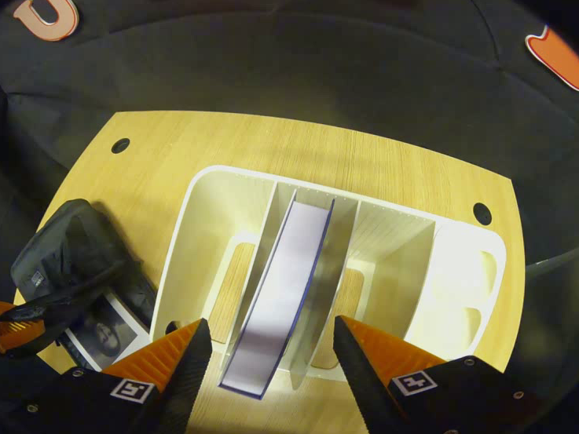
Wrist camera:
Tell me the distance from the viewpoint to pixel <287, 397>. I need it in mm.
280 millimeters
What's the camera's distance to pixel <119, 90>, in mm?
446 millimeters
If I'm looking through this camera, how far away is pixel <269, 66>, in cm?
34.7 centimeters
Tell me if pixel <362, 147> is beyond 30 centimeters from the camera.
Yes
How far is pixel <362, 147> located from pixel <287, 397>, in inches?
20.7 inches
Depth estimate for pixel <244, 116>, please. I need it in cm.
53.3 centimeters
